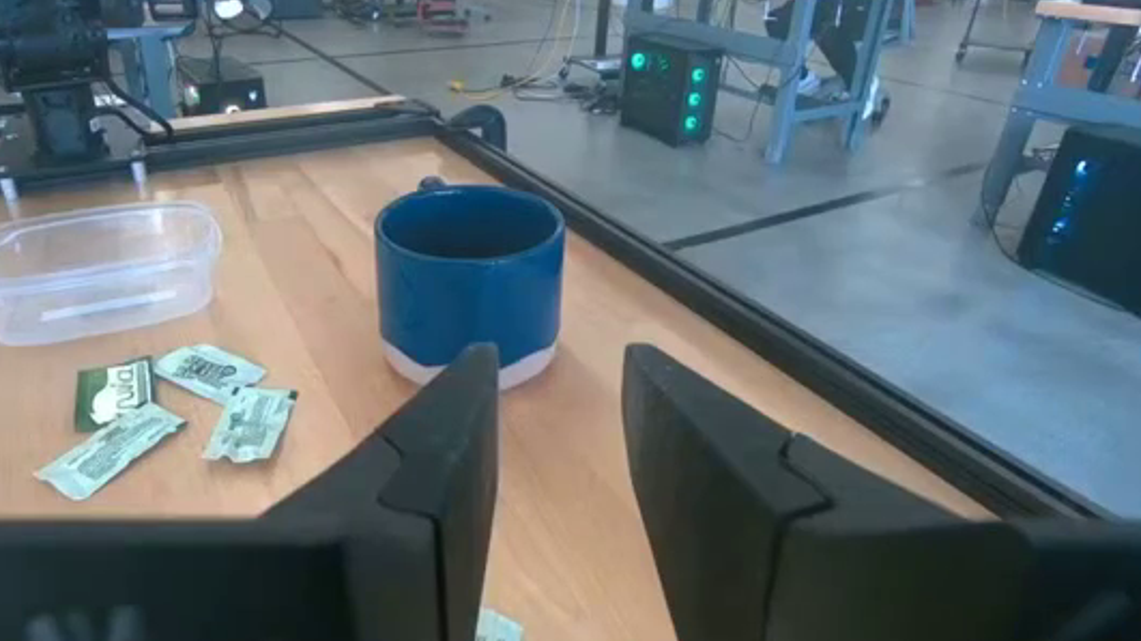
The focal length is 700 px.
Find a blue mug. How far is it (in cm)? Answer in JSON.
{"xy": [467, 237], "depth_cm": 41.6}
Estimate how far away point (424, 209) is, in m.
0.400
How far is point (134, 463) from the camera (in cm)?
32.0
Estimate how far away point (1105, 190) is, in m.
2.100
